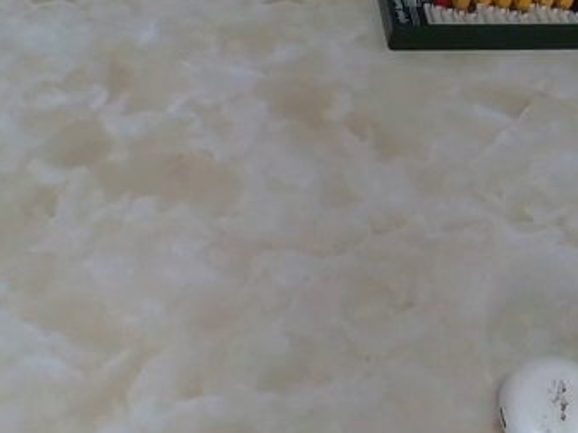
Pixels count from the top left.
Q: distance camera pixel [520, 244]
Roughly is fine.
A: 36 centimetres.
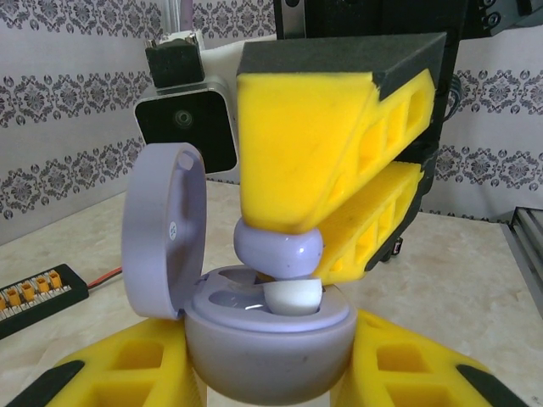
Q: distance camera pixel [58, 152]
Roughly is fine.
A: 57 centimetres.
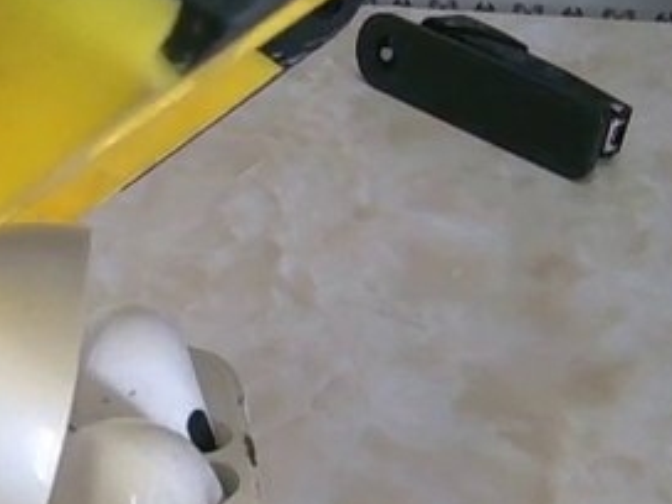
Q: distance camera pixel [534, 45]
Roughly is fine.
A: 61 centimetres.
